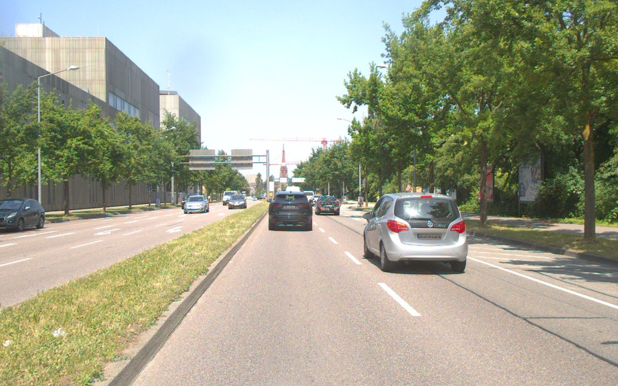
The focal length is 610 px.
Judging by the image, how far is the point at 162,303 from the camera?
7186 millimetres

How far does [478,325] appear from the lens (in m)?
7.39

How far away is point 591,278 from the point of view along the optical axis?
38.7 feet

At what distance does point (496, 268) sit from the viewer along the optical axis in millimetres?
13385

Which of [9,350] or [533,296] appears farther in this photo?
[533,296]

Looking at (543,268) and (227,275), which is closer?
(227,275)

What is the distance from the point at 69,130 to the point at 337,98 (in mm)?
20497

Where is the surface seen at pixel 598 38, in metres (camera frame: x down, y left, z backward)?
(-3.54, -6.93, -14.81)

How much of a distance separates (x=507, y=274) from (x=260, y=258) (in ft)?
19.1

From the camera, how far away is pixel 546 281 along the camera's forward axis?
11292mm

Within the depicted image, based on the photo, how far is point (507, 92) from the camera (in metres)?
24.7

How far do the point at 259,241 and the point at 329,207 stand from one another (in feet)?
83.2

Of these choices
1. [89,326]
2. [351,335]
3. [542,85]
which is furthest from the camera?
[542,85]

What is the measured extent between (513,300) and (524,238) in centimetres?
1198

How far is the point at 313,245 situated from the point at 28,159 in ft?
111

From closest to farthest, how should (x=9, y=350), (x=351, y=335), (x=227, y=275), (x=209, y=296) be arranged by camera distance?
(x=9, y=350)
(x=351, y=335)
(x=209, y=296)
(x=227, y=275)

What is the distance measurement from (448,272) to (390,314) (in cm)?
435

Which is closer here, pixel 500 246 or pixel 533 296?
pixel 533 296

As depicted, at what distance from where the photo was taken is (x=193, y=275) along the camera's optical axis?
958 cm

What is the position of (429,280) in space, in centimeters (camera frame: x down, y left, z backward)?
(154, -225, -1141)

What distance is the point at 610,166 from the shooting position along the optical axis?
28.1 meters

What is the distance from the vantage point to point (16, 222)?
29.8m

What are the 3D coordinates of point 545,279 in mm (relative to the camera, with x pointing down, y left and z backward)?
(1554, -4458, -11648)
